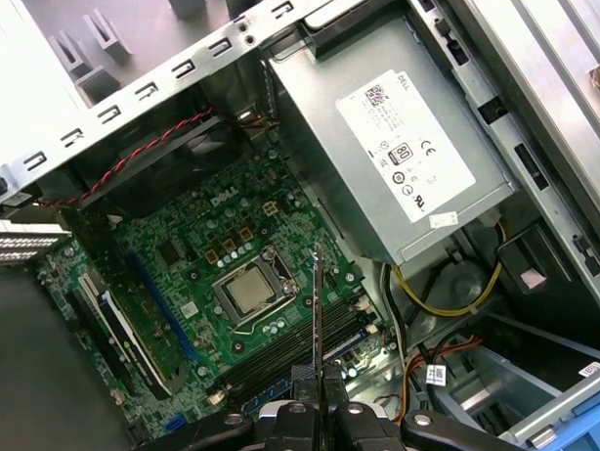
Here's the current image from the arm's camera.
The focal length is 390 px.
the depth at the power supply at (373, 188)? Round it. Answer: Approx. 21 cm
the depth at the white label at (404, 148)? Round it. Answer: Approx. 21 cm
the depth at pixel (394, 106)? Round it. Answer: Approx. 21 cm
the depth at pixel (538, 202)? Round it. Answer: Approx. 21 cm
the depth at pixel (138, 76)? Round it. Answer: Approx. 36 cm
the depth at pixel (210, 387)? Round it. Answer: Approx. 33 cm
